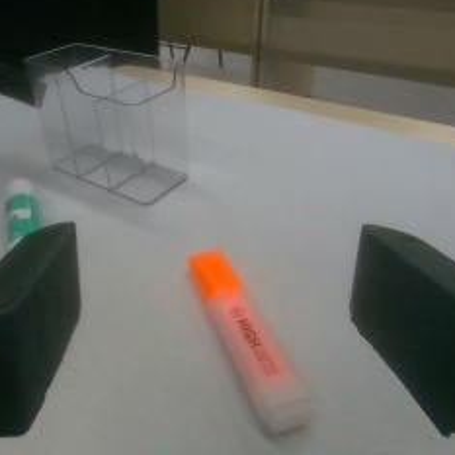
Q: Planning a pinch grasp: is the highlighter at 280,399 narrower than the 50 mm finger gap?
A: yep
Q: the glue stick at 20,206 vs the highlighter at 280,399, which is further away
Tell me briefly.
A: Probably the glue stick.
